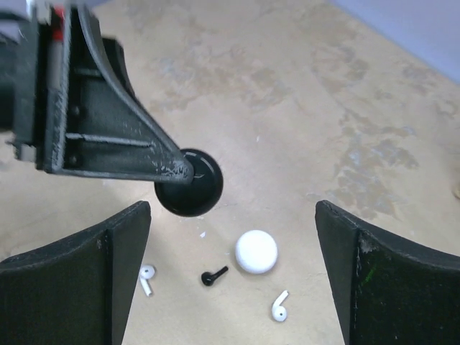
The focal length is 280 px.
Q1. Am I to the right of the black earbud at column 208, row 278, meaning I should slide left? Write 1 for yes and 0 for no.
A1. 1

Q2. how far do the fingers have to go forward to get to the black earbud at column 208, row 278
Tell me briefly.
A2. Roughly 28 mm ahead of the tips.

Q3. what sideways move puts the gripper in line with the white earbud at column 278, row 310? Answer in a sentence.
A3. It's 48 mm to the right.

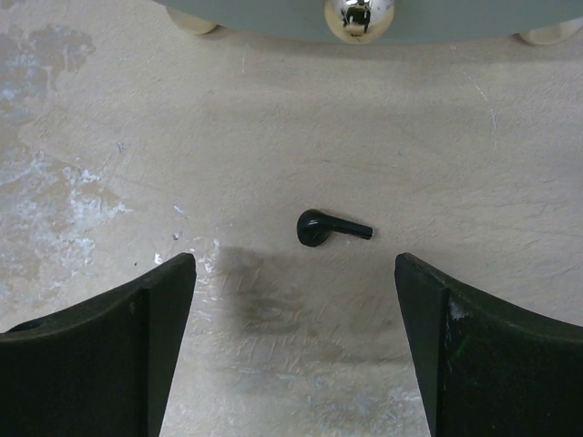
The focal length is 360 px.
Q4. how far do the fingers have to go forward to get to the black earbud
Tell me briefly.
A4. Roughly 16 mm ahead of the tips.

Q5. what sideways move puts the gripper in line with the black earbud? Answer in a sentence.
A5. It's 9 mm to the right.

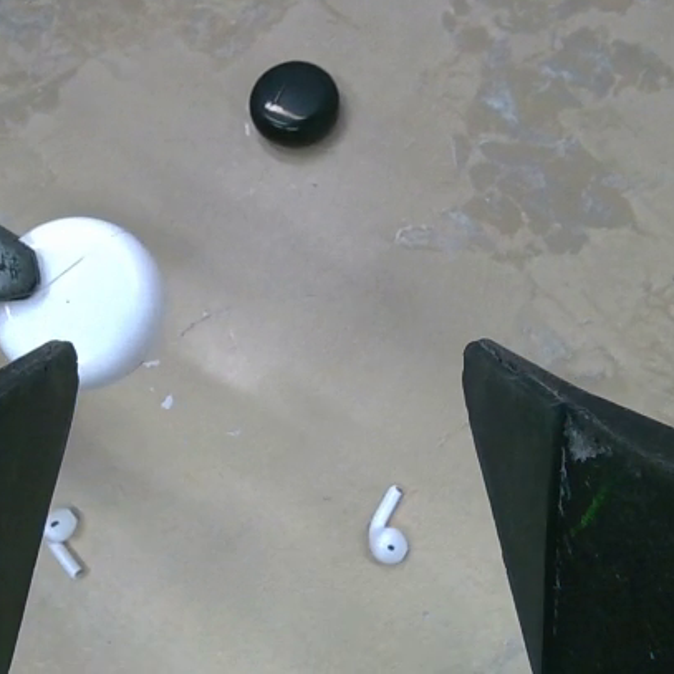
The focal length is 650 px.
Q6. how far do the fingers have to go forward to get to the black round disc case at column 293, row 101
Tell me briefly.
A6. Roughly 211 mm ahead of the tips.

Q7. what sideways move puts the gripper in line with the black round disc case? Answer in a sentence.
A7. It's 12 mm to the right.

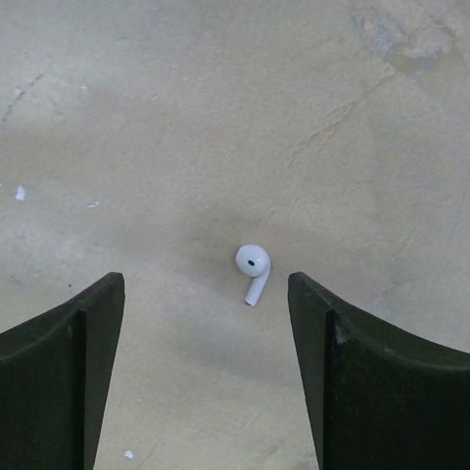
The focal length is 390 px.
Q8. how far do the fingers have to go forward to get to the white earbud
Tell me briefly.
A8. Roughly 30 mm ahead of the tips.

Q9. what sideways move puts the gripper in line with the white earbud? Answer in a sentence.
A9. It's 22 mm to the right.

